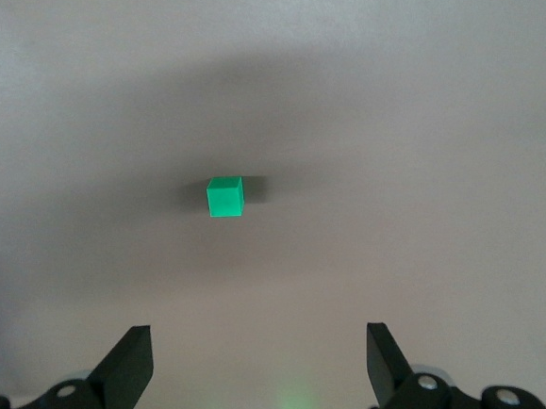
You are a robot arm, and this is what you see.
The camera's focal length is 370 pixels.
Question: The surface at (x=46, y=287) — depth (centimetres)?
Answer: 50.9cm.

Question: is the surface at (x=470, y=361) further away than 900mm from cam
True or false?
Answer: False.

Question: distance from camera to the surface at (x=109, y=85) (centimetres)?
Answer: 38.6cm.

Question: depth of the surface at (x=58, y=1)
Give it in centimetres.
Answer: 35.3cm.

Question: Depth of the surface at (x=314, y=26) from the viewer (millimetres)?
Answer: 354mm.

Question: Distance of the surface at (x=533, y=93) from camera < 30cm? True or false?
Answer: False.

